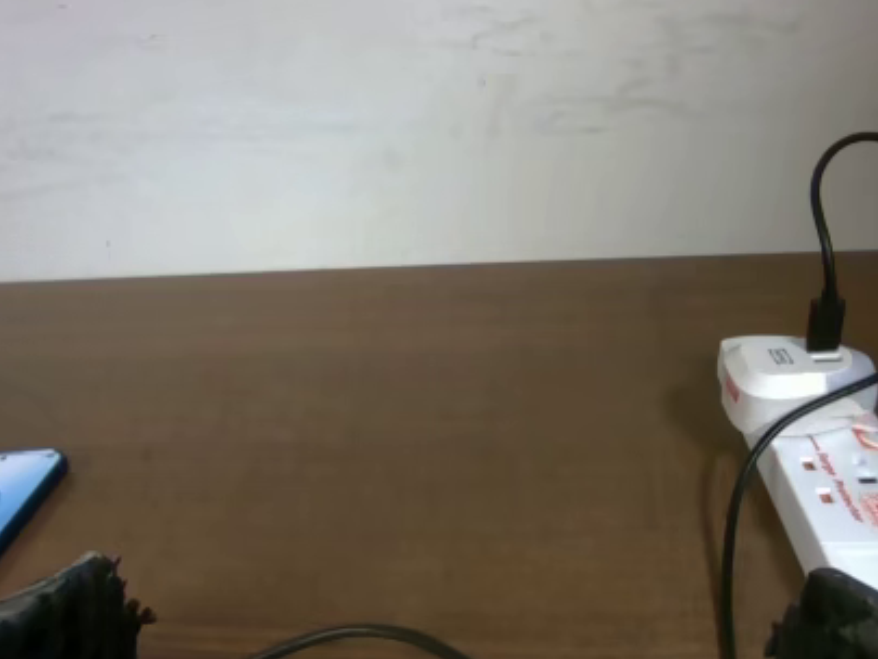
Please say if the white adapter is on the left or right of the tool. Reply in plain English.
From what I can see, right.
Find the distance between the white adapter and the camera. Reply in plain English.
Close to 29.1 centimetres.
